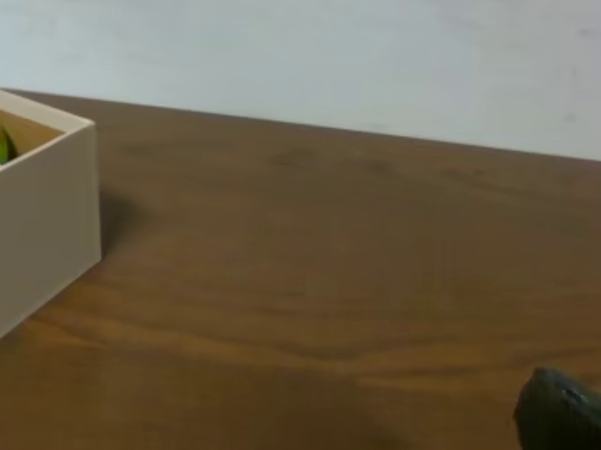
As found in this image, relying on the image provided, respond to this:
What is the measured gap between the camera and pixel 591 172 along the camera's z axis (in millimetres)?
612

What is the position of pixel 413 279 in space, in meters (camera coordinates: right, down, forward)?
(0.078, 0.037, 0.413)

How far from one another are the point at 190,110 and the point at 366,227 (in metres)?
0.26

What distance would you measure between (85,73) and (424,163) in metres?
0.36

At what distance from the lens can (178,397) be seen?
29.6cm

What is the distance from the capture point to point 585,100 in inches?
23.84

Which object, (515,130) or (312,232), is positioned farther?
(515,130)

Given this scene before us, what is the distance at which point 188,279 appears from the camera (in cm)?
37.5

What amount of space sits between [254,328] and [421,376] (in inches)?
3.88

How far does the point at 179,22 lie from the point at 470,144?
33.1cm

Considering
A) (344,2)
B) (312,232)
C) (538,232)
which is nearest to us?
(312,232)

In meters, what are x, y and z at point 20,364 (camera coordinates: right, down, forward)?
(-0.149, 0.074, 0.296)

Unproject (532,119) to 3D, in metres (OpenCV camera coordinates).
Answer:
(0.239, -0.110, 0.617)

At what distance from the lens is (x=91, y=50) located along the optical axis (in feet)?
1.88

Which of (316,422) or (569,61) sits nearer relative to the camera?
(316,422)

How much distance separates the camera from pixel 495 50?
57.5 centimetres

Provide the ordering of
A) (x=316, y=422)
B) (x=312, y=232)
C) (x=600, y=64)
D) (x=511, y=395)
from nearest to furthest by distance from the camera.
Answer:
1. (x=316, y=422)
2. (x=511, y=395)
3. (x=312, y=232)
4. (x=600, y=64)

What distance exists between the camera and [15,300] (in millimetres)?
310

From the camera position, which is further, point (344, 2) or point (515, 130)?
point (515, 130)

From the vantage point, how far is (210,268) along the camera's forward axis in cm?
38.8

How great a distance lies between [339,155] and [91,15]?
286mm

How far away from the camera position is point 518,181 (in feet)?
1.88

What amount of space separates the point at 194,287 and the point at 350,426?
0.13 metres
